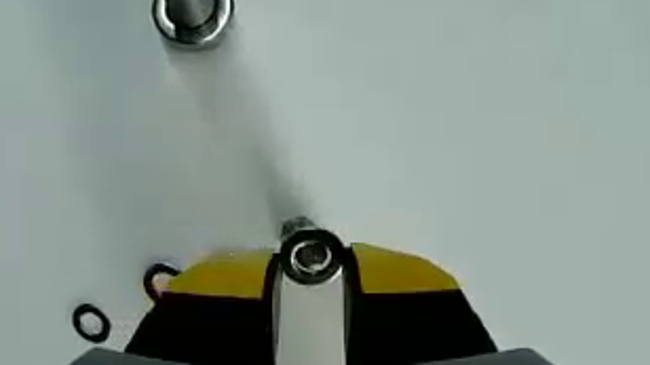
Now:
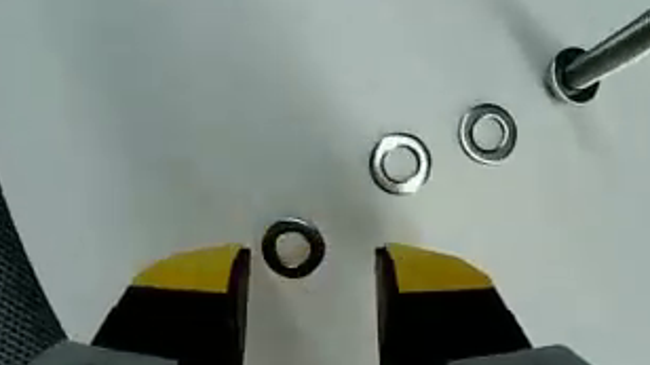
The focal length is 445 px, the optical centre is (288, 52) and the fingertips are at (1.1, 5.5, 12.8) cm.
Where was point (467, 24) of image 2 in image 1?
[237, 188]
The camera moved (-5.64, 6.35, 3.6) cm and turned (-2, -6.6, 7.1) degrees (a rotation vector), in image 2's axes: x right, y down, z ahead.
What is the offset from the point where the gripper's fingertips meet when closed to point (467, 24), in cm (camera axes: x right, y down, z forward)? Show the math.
In image 1: (237, 188)
Lens distortion: small
Corrected for the turn = (237, 188) rotated by (2, 6.6, -7.1) degrees = (305, 173)
Disparity in x = 305 − 467 = -162 px
Pixels from centre = 305 − 288 = 17 px
Depth = (focal length × move right − pixels from centre × move ahead) ÷ disparity = (445 × (-5.64) − 17 × 3.6) ÷ (-162) = (-2509.8 − 61.2) ÷ (-162) = -2571 ÷ (-162) = 15.9 cm
Right of the camera ≈ 6.8 cm
Down from the camera ≈ -1.1 cm
From the fingertips = (right, down, depth) − fingertips = (6.8, -1.1, 15.9) − (1.1, 5.5, 12.8) = (5.7, -6.6, 3.1) cm
Between the fingers? no
